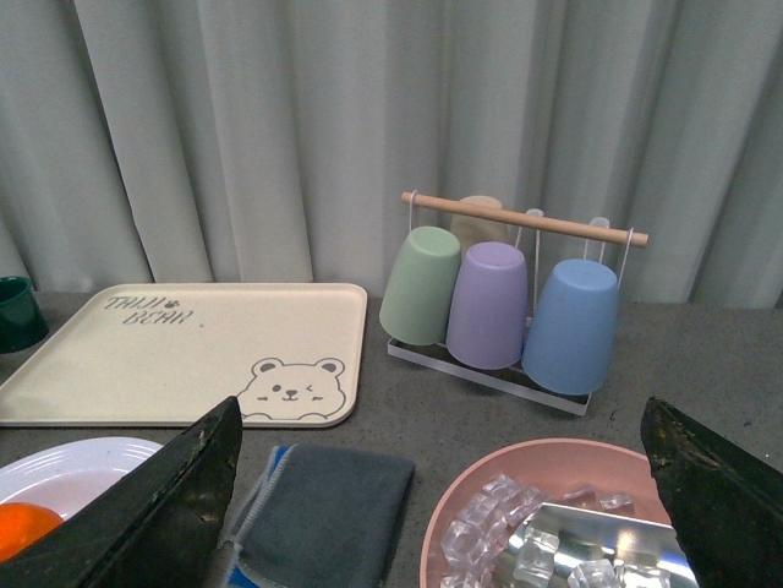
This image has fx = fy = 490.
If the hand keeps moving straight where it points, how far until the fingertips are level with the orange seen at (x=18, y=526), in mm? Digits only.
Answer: 129
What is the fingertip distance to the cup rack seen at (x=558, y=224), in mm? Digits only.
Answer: 415
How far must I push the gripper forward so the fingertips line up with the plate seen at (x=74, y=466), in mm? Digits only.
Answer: 206
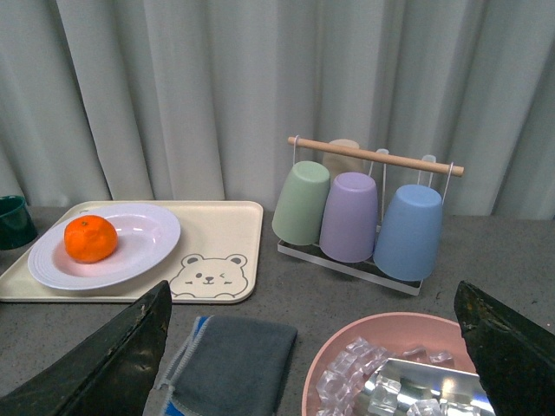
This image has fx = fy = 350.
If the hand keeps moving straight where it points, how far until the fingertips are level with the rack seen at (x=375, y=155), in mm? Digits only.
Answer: 386
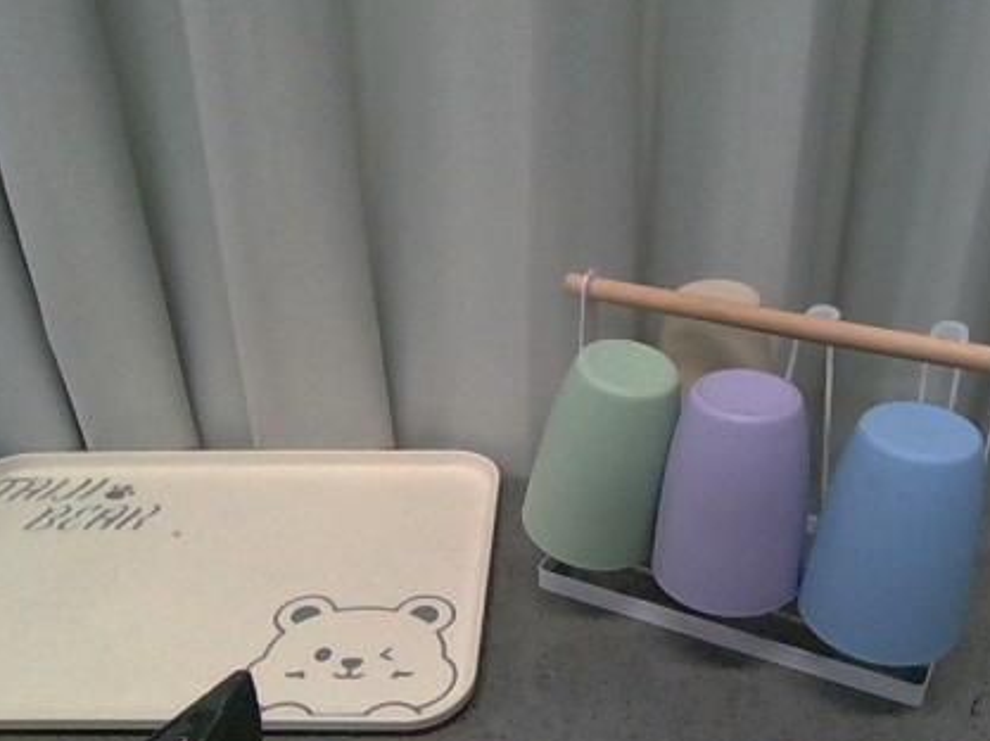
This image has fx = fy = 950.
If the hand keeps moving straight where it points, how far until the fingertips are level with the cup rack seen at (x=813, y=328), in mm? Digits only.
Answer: 386
